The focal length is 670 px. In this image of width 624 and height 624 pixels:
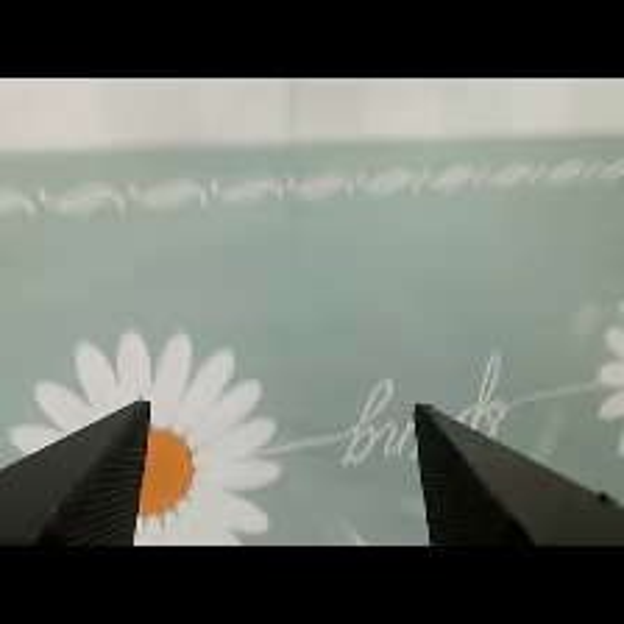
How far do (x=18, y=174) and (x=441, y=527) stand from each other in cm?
22.0

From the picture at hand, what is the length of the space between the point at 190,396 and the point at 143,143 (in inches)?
4.32

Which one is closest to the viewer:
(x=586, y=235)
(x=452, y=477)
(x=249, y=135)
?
(x=452, y=477)

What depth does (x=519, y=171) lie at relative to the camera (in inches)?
13.48

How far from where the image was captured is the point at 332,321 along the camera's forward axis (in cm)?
31.6

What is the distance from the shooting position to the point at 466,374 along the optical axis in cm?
34.7

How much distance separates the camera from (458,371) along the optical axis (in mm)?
345

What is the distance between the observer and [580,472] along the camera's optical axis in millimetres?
383

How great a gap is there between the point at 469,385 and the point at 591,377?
0.08 meters

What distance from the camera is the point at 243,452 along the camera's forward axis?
308 millimetres

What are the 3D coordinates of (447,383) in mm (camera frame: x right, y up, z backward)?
(80, -31, -343)

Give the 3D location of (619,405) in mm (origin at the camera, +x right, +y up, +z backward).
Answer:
(191, -48, -387)

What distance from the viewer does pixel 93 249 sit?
0.27 meters

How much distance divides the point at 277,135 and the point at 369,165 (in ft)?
0.15

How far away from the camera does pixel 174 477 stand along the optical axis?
297 mm

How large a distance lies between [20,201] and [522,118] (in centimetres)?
24.2

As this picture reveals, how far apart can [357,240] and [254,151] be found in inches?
2.51

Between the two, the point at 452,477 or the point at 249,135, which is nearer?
the point at 452,477

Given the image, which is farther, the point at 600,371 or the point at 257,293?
the point at 600,371

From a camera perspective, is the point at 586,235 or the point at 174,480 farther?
the point at 586,235

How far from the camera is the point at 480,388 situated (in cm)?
35.1

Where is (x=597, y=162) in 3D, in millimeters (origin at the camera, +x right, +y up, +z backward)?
(165, 86, -360)

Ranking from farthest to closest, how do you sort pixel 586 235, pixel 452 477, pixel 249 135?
pixel 586 235, pixel 249 135, pixel 452 477
